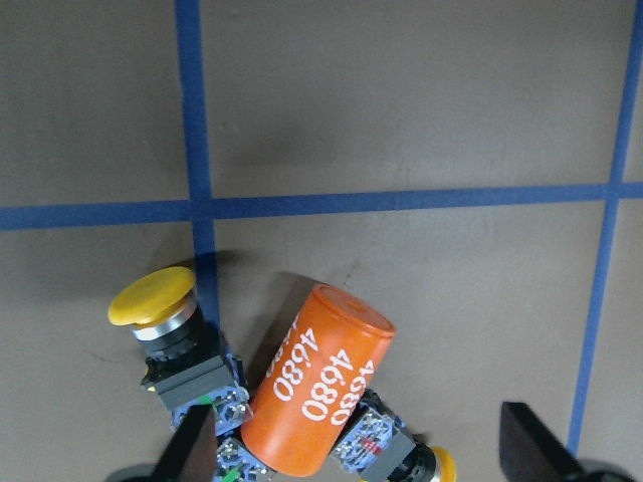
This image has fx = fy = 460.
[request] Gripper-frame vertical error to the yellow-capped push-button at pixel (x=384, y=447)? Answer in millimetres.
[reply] down 56 mm
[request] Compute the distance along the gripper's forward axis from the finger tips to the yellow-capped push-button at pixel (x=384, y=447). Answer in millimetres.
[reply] roughly 74 mm
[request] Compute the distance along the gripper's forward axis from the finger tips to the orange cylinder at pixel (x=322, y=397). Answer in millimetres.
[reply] roughly 44 mm
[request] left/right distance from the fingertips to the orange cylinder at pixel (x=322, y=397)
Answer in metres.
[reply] left 0.013 m
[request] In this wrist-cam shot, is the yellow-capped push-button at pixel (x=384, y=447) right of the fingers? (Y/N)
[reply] Y
